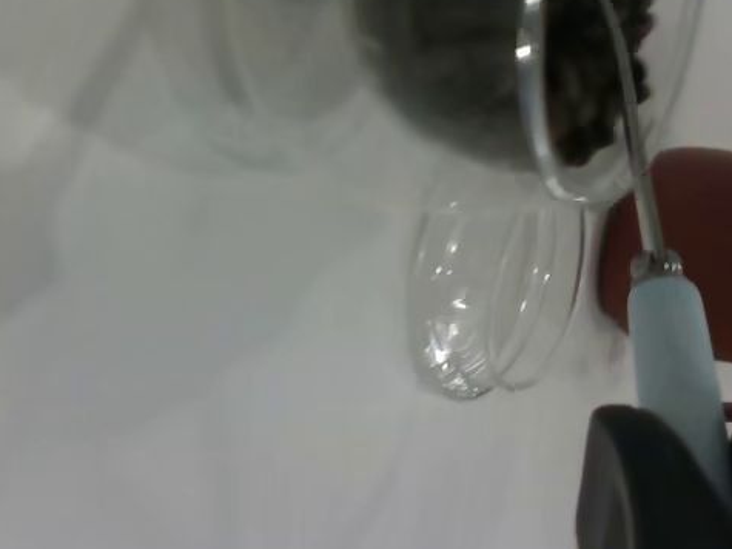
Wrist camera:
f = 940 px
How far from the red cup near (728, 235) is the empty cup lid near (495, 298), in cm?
10.5 cm
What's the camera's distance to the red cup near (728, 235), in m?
0.386 m
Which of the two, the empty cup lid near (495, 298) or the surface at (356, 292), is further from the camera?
The empty cup lid near (495, 298)
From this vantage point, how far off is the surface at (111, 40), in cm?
18.4 cm
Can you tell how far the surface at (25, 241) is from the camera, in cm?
17.8 cm
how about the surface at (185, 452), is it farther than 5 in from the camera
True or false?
True
